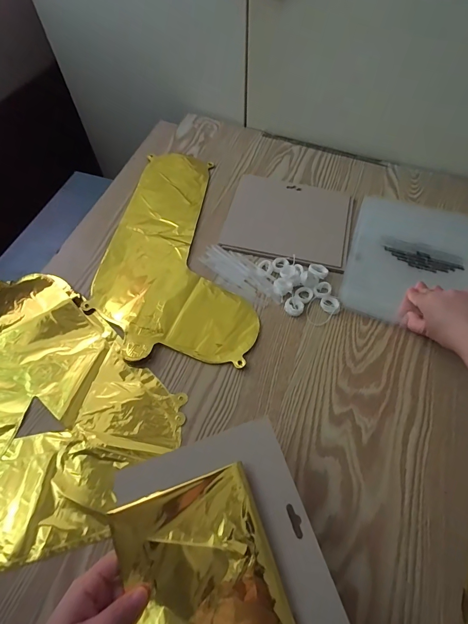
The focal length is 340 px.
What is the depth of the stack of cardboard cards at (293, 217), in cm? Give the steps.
Edges: (227, 212), (348, 236)
Actual size ≈ 20.3 cm
Size in pixels = √((348 - 227)² + (236 - 212)²) = 123 px
Depth = focal length · actual size / size in pixels = 340 · 20.3 / 123 = 56.1 cm
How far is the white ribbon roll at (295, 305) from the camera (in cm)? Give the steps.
Edges: (294, 296), (294, 316)
Actual size ≈ 2.9 cm
Size in pixels = 316 - 296 = 20 px
Depth = focal length · actual size / size in pixels = 340 · 2.9 / 20 = 49.3 cm
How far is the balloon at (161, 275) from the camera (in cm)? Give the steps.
Edges: (174, 153), (174, 350)
Actual size ≈ 31.1 cm
Size in pixels = 350 - 153 = 197 px
Depth = focal length · actual size / size in pixels = 340 · 31.1 / 197 = 53.7 cm
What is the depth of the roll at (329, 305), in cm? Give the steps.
Edges: (320, 305), (339, 305)
Actual size ≈ 2.8 cm
Size in pixels = 339 - 320 = 19 px
Depth = focal length · actual size / size in pixels = 340 · 2.8 / 19 = 50.1 cm
